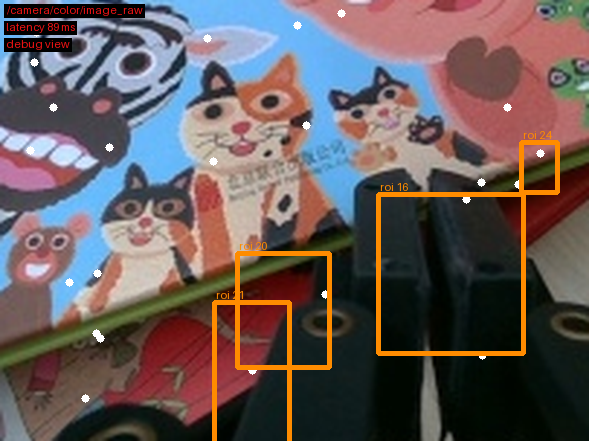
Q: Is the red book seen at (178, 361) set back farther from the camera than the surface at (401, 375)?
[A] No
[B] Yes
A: [B] Yes
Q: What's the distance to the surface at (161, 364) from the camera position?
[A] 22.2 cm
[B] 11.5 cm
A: [B] 11.5 cm
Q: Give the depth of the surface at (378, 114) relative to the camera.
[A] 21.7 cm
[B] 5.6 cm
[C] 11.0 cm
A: [C] 11.0 cm
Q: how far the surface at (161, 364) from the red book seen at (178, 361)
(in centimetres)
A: 0.4 cm
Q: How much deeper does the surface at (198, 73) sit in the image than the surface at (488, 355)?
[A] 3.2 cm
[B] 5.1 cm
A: [B] 5.1 cm
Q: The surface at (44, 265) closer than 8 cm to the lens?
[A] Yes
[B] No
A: [B] No
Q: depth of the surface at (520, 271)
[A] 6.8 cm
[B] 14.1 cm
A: [A] 6.8 cm
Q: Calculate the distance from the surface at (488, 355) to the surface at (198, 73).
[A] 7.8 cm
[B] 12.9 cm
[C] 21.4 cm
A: [A] 7.8 cm
